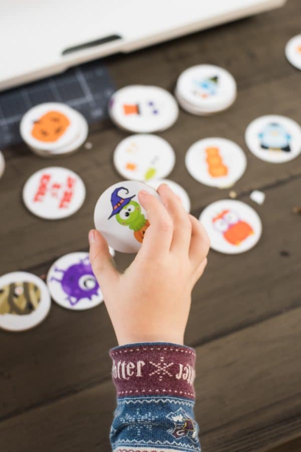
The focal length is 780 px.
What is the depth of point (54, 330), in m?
0.60
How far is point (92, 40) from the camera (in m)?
0.72
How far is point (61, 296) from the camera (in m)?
0.61
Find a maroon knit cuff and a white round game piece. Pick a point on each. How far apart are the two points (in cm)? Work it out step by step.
Maroon knit cuff: pixel (154, 369), depth: about 50.6 cm
White round game piece: pixel (123, 215), depth: about 54.1 cm
Offset across the image: about 10.3 cm
Depth offset = 54.1 - 50.6 = 3.5 cm
Straight-line distance = sqrt(offset across the image^2 + depth offset^2) = sqrt(10.3^2 + 3.5^2) = 10.9 cm
